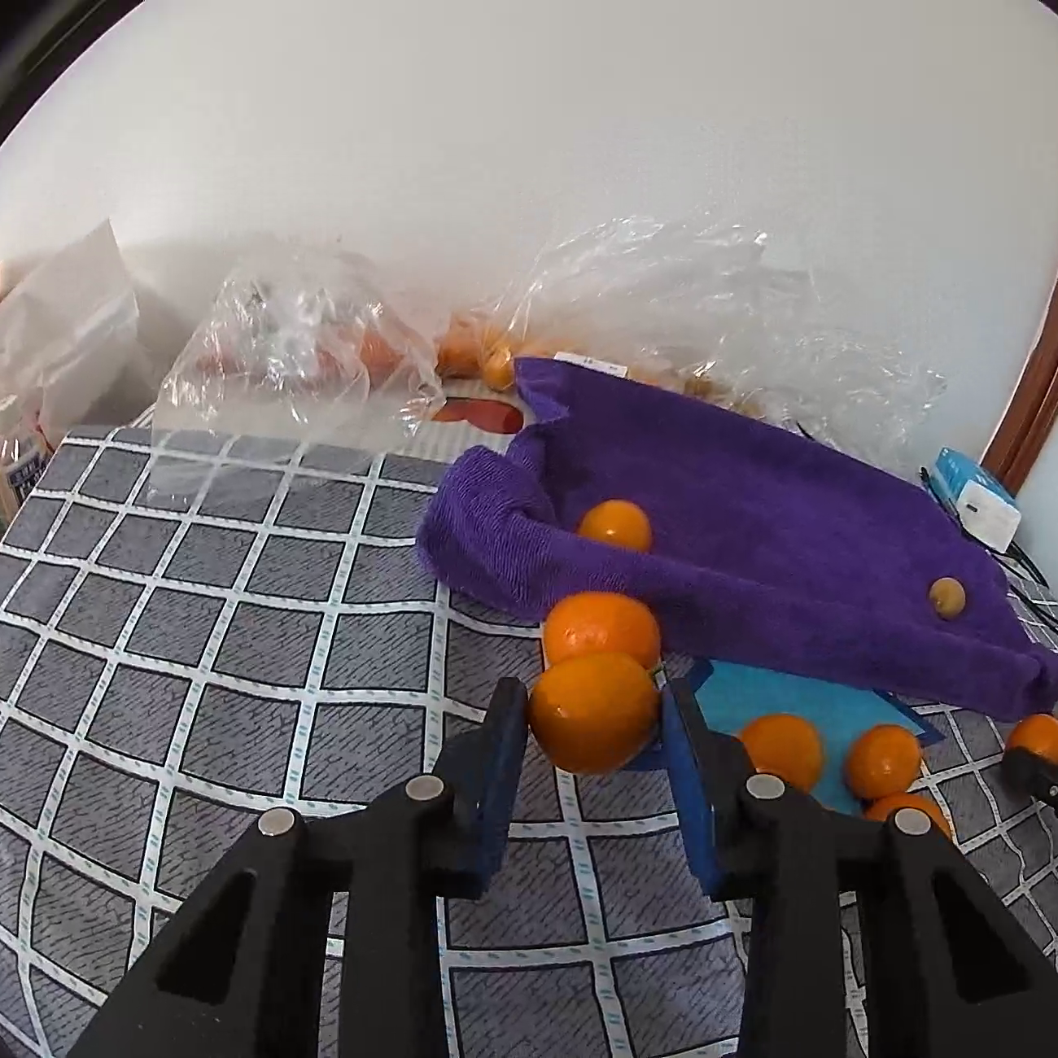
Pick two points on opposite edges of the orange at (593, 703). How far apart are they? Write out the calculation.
True size ≈ 2.8 cm
Edges: (593, 653), (593, 773)
Size in pixels = 773 - 653 = 120 px
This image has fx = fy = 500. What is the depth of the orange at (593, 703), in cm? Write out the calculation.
Depth = focal length × true size / size in pixels = 500 × 2.8 / 120 = 11.7 cm
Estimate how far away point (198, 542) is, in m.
0.17
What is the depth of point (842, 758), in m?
0.18
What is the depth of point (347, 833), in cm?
6.7
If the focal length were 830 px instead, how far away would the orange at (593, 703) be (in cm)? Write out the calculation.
Depth = focal length × true size / size in pixels = 830 × 2.8 / 120 = 19.4 cm
